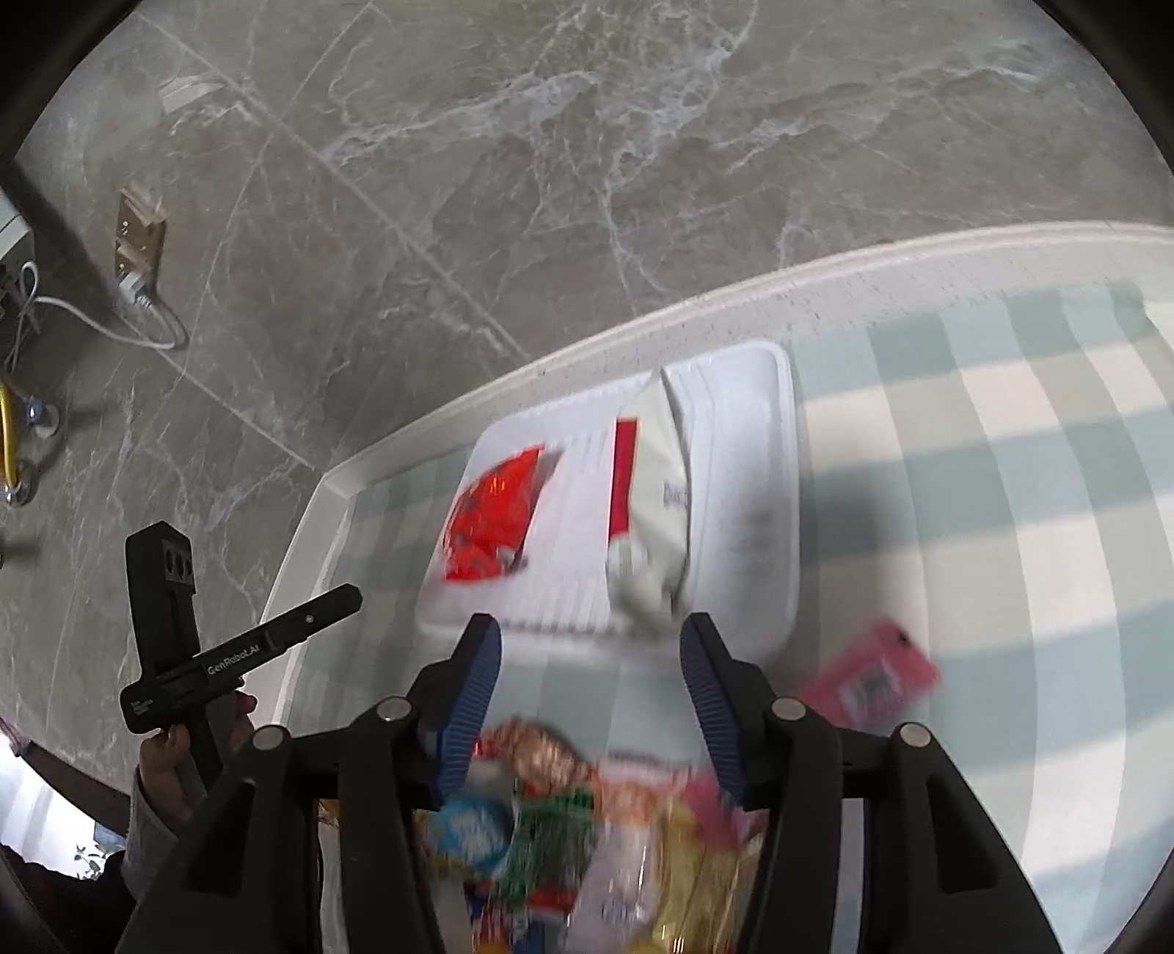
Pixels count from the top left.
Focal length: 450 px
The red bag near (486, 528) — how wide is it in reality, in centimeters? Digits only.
5.5

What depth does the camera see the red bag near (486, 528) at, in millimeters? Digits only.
311

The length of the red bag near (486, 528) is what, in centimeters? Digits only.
9.4

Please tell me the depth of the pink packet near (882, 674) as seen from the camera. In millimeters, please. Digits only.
136

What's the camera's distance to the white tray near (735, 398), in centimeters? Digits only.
27.4

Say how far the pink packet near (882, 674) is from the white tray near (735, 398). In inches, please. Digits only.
7.6

